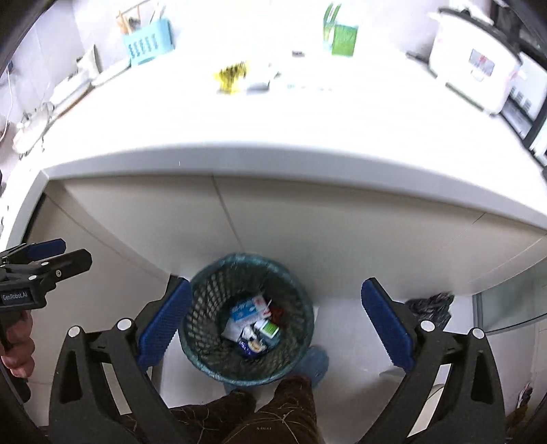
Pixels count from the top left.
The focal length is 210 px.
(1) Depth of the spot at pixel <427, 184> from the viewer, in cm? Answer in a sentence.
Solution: From the viewpoint of this photo, the spot at pixel <427, 184> is 16.6 cm away.
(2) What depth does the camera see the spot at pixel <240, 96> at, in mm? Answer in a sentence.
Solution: The camera is separated from the spot at pixel <240, 96> by 203 mm.
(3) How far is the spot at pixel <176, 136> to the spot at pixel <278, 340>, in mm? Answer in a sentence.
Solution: The direct distance between the spot at pixel <176, 136> and the spot at pixel <278, 340> works out to 587 mm.
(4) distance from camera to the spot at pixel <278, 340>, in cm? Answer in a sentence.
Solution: The spot at pixel <278, 340> has a depth from the camera of 55.7 cm.
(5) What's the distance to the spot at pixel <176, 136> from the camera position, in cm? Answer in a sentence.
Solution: The spot at pixel <176, 136> appears at a camera distance of 17.2 cm.
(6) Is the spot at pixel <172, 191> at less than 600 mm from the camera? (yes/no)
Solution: Yes
